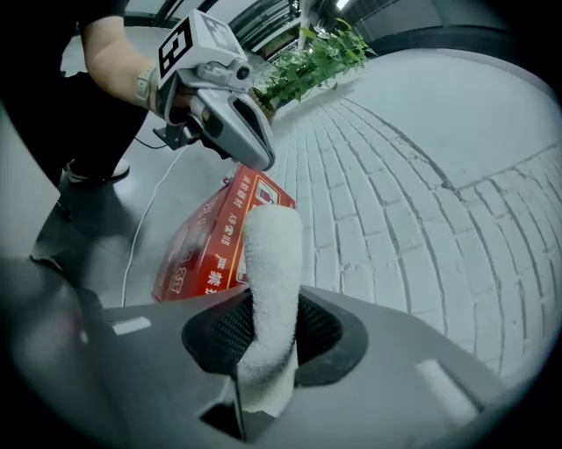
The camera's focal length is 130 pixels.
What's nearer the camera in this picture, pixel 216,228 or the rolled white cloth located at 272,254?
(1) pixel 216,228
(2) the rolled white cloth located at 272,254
2
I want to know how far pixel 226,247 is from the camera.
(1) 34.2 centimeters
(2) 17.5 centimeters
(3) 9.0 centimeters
2
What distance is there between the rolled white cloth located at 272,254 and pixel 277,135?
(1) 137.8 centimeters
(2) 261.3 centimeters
1
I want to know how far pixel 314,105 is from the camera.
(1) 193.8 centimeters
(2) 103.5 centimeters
2
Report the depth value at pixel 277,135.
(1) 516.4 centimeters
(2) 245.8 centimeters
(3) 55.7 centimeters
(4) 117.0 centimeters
4
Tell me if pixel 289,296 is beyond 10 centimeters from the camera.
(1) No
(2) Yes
1
